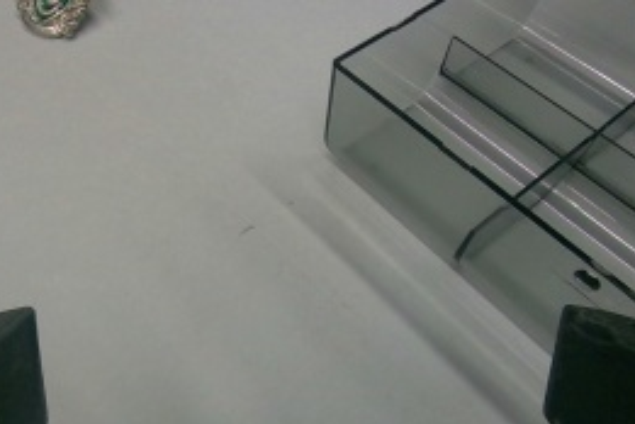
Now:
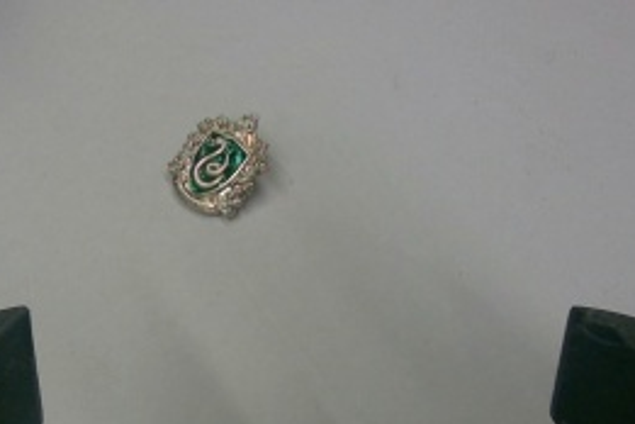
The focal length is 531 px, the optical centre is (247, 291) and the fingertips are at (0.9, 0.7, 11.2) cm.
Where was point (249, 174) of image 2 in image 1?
[80, 2]
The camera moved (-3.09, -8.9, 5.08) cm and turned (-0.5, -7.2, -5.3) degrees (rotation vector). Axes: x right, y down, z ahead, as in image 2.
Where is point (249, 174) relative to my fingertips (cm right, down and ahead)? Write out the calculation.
Same point in image 1: (80, 2)
Lens distortion: small
Corrected for the turn = (80, 2) rotated by (0.5, 7.2, 5.3) degrees = (177, -7)
Parallax in y = -7 - 174 = -181 px
Pixels from centre = -7 - 291 = -298 px
Depth = (focal length × move down - pixels from centre × move ahead) / parallax = (531 × (-8.9) - (-298) × 5.08) / (-181) = (-4725.9 - (-1513.84)) / (-181) = -3212.06 / (-181) = 17.7 cm
Right of the camera = (x - centre x) × depth / focal length = (249 - 247) × 17.7 / 531 = 0.1 cm
Down from the camera = (y - centre y) × depth / focal length = (174 - 291) × 17.7 / 531 = -3.9 cm
Offset = (right, down, depth) - fingertips = (0.1, -3.9, 17.7) - (0.9, 0.7, 11.2) = (-0.8, -4.6, 6.5) cm
Between the fingers? no
